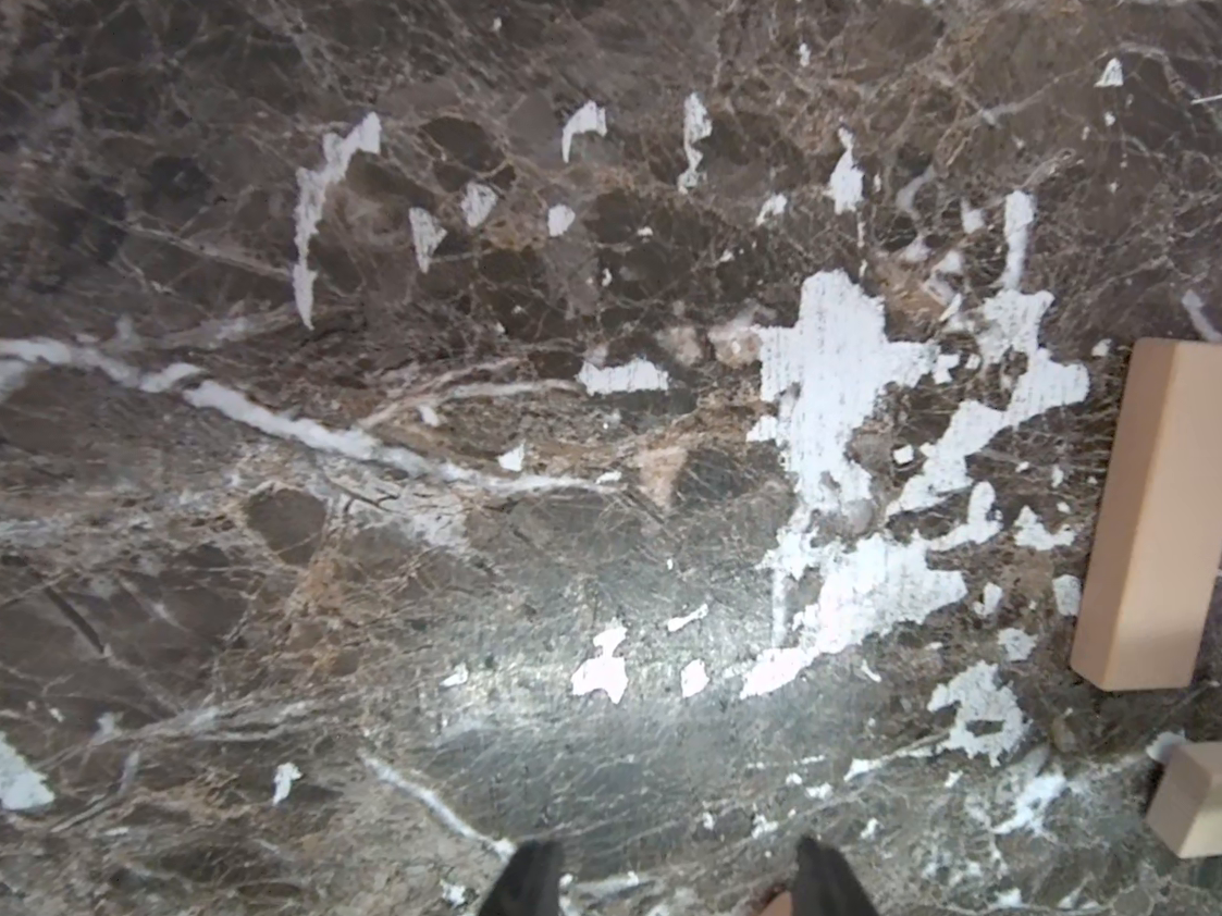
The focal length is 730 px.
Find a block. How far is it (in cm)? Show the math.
Pixel: (1192, 396)
Edge pixels: (1129, 689), (1202, 343)
Size in the image = √((1202 − 1129)² + (689 − 343)²) = 354 px
True size ≈ 8.8 cm
Depth = focal length × true size / size in the image = 730 × 8.8 / 354 = 18.1 cm
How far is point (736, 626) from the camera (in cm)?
19.1
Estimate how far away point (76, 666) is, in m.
0.162
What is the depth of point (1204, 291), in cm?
19.6
